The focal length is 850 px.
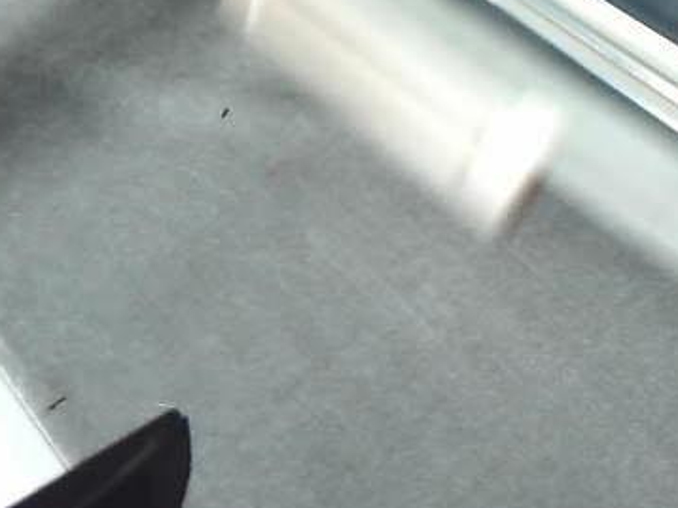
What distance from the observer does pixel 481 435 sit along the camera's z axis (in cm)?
34.3

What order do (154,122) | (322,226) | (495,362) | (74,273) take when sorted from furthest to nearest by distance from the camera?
(154,122), (74,273), (322,226), (495,362)

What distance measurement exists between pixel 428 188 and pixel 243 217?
9.1 cm

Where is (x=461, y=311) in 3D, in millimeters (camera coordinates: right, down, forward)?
(53, 25, 368)

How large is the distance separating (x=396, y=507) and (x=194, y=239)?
0.535 ft

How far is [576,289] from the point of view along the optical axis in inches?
14.07

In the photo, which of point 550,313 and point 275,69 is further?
point 275,69

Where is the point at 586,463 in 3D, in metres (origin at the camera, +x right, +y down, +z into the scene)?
(0.096, 0.082, 0.326)

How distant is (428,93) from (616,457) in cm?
16.0

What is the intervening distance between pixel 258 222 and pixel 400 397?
0.374ft

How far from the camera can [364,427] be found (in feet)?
1.18

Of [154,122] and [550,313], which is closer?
[550,313]

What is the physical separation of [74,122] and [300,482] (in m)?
0.24

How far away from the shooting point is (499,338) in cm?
35.8

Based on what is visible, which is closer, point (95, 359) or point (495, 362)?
point (495, 362)

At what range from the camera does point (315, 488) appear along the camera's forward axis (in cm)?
35.3

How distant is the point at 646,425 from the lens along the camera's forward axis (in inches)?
12.80

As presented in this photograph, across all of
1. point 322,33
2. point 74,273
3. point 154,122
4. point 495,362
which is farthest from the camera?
point 154,122

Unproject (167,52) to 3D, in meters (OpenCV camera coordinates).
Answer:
(-0.093, -0.111, 0.481)

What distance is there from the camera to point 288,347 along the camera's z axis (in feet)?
1.26

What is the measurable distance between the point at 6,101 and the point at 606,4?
0.33 m

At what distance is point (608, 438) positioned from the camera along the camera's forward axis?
32.7 centimetres

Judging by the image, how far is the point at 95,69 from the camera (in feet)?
1.60
